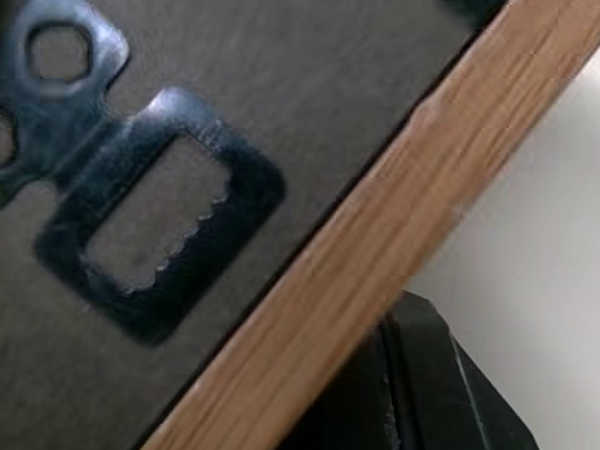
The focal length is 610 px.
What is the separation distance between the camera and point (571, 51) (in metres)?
0.06

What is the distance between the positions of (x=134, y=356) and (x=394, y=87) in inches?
1.42

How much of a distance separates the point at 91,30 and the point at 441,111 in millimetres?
34

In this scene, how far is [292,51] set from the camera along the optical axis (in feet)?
0.19

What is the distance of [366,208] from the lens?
0.196 ft

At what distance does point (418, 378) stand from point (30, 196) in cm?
4.5

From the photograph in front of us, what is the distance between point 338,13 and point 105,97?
24 mm

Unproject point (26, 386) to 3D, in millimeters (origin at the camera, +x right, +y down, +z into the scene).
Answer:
(-26, 15, 58)

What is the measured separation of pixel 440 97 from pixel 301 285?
2.3 cm

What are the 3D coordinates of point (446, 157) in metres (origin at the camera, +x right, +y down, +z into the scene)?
(0.014, -0.007, 0.060)

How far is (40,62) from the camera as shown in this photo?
0.06 meters

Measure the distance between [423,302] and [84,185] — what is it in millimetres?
44

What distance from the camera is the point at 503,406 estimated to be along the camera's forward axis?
6.8 cm

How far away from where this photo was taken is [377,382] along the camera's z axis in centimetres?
6.8

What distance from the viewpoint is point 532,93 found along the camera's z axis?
0.197 feet

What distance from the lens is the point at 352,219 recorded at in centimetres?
6.0

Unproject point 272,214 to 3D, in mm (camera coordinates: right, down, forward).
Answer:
(-3, -1, 59)

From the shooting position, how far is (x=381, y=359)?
7.1 centimetres
